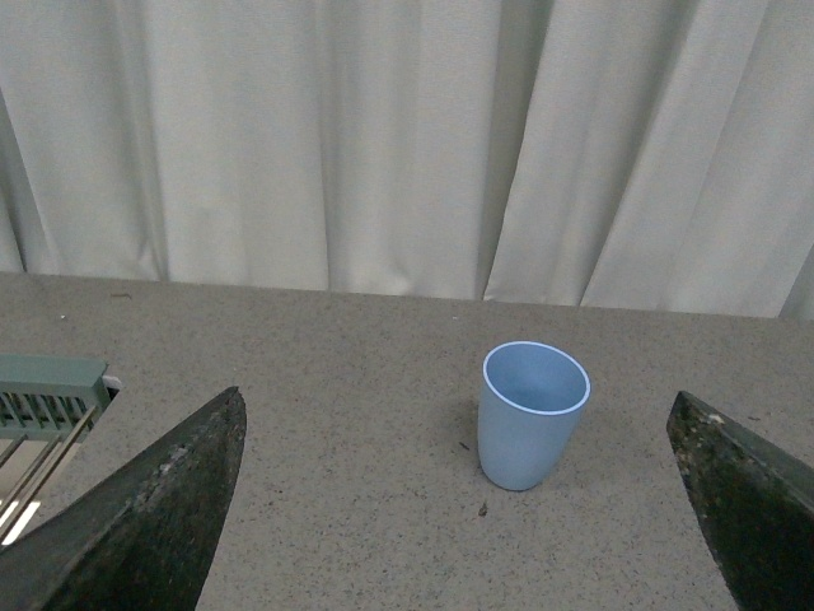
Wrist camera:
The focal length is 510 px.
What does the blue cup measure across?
I'd estimate 7.0 centimeters.

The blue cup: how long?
close to 11.6 centimeters

